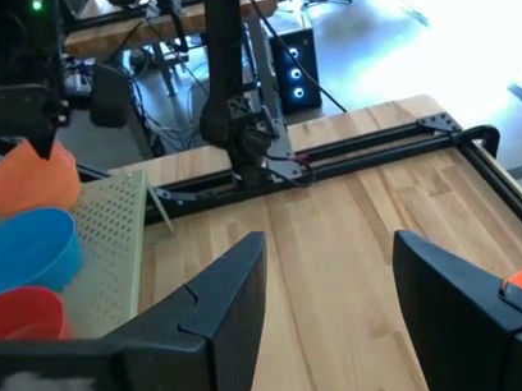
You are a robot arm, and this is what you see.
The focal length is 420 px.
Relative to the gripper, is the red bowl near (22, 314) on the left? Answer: yes
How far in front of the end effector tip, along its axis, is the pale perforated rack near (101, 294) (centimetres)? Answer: About 27.1 cm, forward only.
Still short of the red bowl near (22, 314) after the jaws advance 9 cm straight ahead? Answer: yes
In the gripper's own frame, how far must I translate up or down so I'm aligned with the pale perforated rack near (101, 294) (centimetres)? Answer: Shift 20.6 cm down.
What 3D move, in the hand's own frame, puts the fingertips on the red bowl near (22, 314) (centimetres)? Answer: You'd move 27.9 cm left, 20.3 cm down and 23.3 cm forward.
